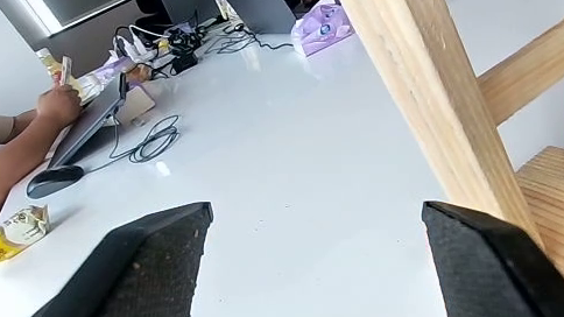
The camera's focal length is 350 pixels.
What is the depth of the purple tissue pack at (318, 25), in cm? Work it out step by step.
Actual size: about 7.7 cm
Endpoints: (311, 11), (328, 45)
Apparent size = sqrt((328 - 311)^2 + (45 - 11)^2) = 38 px
Distance from the camera = focal length * actual size / apparent size = 350 * 7.7 / 38 = 70.9 cm
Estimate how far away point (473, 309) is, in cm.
7.1
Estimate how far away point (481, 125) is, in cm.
15.2
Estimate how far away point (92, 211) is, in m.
0.537
